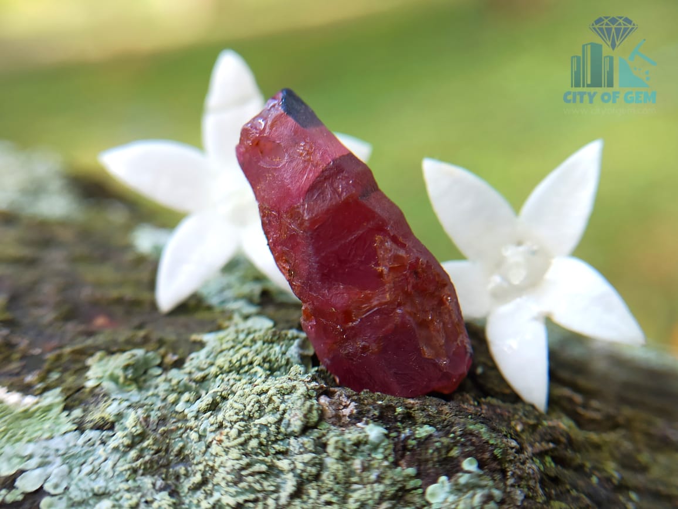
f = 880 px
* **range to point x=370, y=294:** 4.5 centimetres
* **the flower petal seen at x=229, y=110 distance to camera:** 5.7 centimetres
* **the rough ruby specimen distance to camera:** 4.5 centimetres
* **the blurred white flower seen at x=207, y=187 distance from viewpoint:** 5.7 centimetres
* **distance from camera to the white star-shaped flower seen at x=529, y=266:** 5.1 centimetres
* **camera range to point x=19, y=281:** 6.1 centimetres
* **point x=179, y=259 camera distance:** 5.5 centimetres
